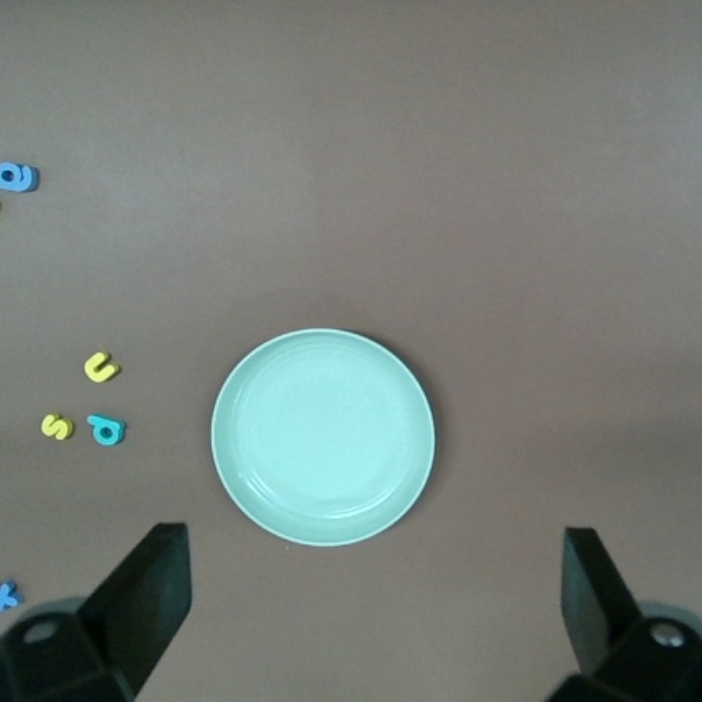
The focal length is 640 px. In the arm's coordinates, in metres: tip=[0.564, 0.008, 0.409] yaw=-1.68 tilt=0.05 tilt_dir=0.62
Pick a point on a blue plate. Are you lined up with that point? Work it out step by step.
Blue plate: pixel (323, 423)
Going straight down, the gripper lands at: (421, 339)
Offset right in the image ≈ -0.090 m
Offset up in the image ≈ -0.076 m
Image right, in the arm's axes = (cos(yaw), sin(yaw)) = (cos(-1.68), sin(-1.68)) = (-0.109, -0.994)
Image up, in the arm's axes = (-sin(yaw), cos(yaw)) = (0.994, -0.109)
Move = offset right × image right + offset up × image up = -0.090 × (-0.109, -0.994) + (-0.076) × (0.994, -0.109) = (-0.066, 0.098) m
New position = tip + move = (0.564, 0.008) + (-0.066, 0.098) = (0.498, 0.106) m
Length of the move = √((-0.066)² + 0.098²) = 0.118 m
Lined up (within 0.02 m)? 0.118 ≥ 0.02, so no
